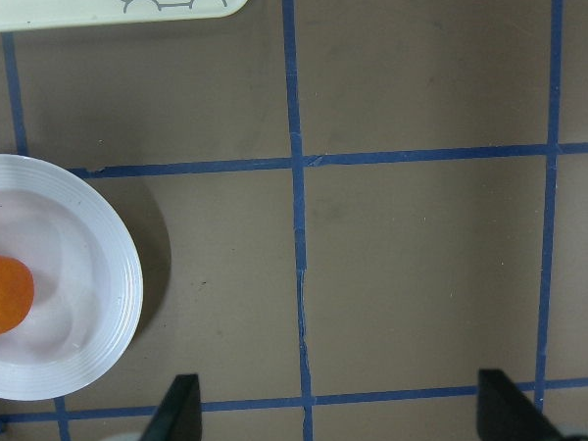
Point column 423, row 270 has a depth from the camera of 44 cm.
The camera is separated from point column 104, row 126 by 41 cm.
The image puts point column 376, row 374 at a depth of 46 cm.
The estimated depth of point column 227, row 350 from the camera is 45 cm.
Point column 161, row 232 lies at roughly 43 cm from the camera.
